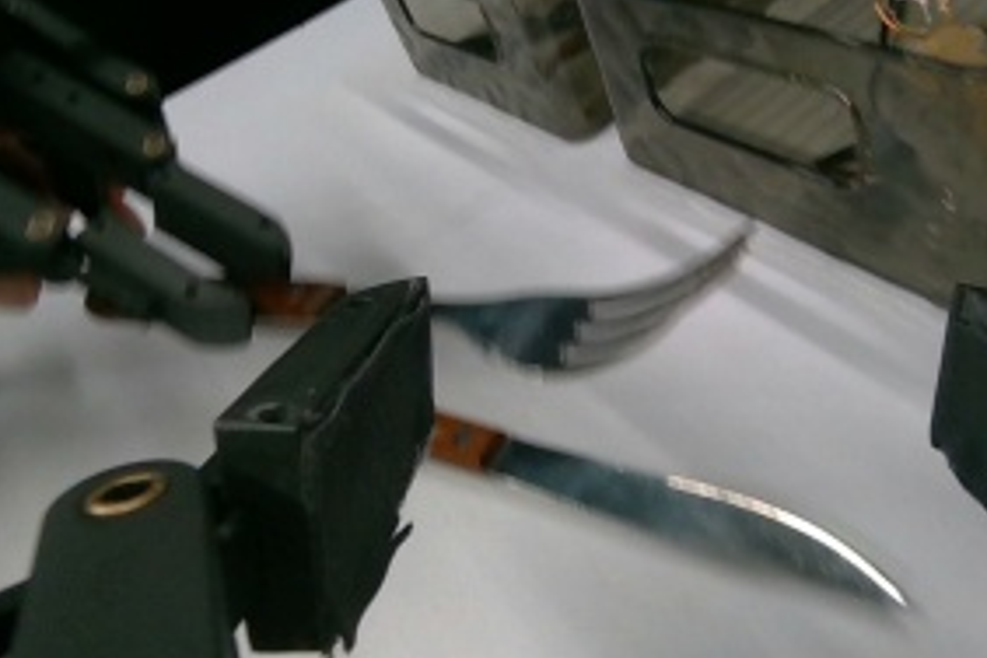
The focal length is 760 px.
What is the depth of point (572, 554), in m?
0.186
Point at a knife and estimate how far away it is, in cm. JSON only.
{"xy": [708, 519], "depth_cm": 18.2}
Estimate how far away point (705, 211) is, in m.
0.264
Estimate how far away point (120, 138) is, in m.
0.193
